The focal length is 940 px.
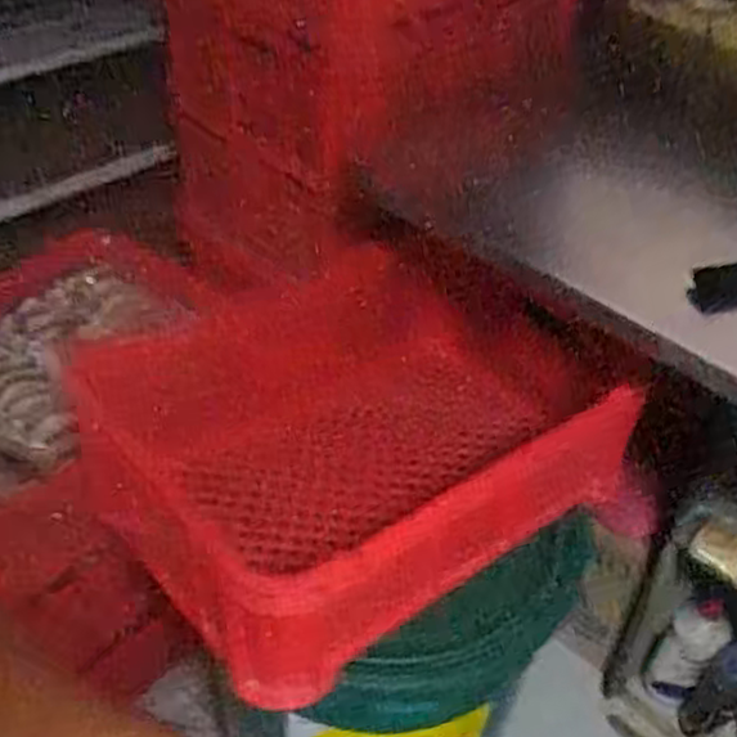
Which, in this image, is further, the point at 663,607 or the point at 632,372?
the point at 663,607

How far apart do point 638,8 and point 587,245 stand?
394mm

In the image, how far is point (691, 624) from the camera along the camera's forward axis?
1.326 meters

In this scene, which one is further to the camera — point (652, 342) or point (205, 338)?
point (205, 338)

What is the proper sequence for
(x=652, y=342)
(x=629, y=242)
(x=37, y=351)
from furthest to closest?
(x=629, y=242)
(x=37, y=351)
(x=652, y=342)

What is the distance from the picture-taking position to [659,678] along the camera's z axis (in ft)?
4.459

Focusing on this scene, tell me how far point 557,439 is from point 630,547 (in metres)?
0.451

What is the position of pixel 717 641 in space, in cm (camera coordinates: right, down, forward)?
(50.5, 39.5, 131.7)

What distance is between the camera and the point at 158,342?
3.168ft

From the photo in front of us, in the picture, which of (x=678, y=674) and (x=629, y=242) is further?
(x=629, y=242)

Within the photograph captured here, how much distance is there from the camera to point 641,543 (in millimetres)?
1285

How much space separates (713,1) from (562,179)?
1.199ft

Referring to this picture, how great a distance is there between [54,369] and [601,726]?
943mm

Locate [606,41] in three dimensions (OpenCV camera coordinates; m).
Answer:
(0.341, -0.465, 1.367)

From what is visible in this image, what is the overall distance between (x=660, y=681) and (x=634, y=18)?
95.4 centimetres

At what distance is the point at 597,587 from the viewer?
135.4 centimetres

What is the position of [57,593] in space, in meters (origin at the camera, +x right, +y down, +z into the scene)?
(-0.318, 0.231, 0.966)

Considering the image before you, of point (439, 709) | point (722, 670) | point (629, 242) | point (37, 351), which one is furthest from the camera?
point (629, 242)

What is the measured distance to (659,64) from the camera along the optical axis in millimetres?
1364

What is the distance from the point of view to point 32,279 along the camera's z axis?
124.4 cm

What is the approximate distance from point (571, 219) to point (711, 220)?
0.251m

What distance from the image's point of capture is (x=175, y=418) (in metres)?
0.991

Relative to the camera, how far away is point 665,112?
1385 mm
